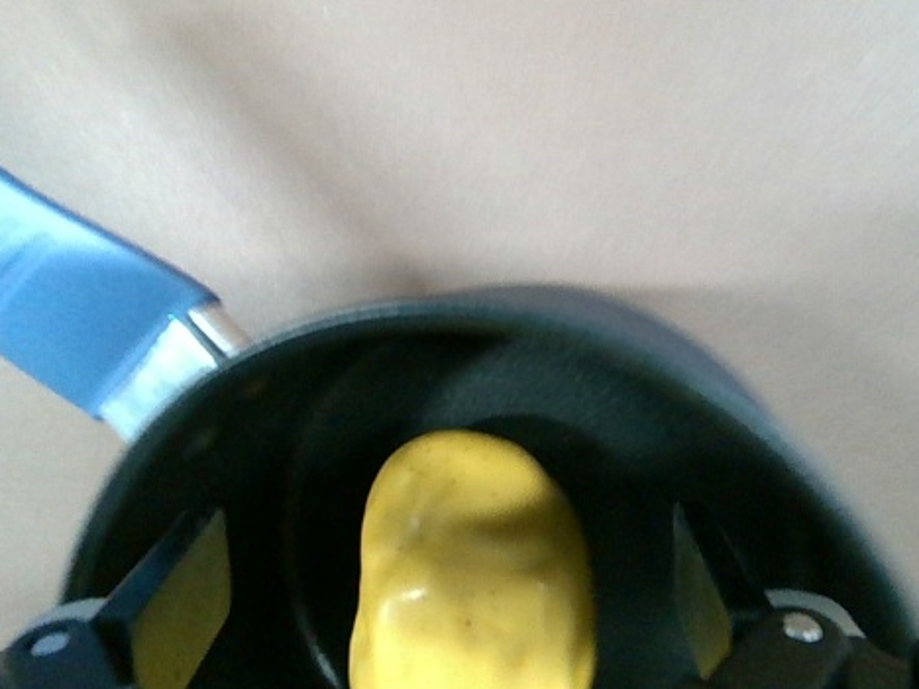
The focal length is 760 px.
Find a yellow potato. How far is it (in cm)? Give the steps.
Location: (478, 619)
Edges: (362, 569), (588, 569)
Size in the image = 588 - 362 = 226 px
Physical size ≈ 5.1 cm
Depth = focal length × physical size / size in the image = 760 × 5.1 / 226 = 17.2 cm
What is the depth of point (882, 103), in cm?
18.9
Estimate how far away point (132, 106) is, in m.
0.23
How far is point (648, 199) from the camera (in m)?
0.20
